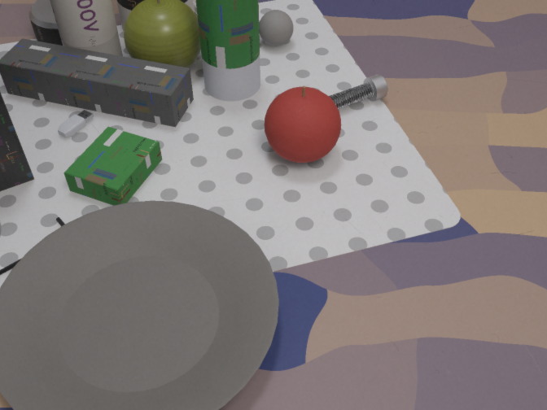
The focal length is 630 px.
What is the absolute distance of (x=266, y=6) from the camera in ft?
2.595

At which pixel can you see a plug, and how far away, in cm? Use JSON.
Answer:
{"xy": [74, 124], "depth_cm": 61.9}

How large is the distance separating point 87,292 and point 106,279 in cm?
1.7

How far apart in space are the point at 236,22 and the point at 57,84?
194 mm

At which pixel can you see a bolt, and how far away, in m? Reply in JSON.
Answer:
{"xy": [363, 92], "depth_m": 0.639}

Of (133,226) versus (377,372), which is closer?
(377,372)

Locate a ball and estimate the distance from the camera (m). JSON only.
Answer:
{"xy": [276, 28], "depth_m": 0.698}

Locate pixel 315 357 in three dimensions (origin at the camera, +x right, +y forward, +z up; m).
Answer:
(0.030, 0.452, -0.109)

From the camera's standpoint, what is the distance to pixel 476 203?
1.821ft

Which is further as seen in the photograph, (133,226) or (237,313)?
(133,226)

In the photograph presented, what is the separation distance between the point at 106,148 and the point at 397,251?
27.4cm

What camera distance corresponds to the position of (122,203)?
0.550 meters

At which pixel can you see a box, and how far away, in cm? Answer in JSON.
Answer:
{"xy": [98, 81], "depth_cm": 61.6}

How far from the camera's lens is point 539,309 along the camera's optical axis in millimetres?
479

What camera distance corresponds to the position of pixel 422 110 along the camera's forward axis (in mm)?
646

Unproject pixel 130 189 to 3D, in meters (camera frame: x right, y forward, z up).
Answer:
(-0.126, 0.556, 0.014)

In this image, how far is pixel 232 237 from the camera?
504mm

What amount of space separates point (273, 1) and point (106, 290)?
46.8 cm

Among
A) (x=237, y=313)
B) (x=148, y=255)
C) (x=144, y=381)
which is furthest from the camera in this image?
(x=148, y=255)

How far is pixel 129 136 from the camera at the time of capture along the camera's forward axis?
583mm

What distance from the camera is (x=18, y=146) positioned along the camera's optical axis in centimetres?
54.7
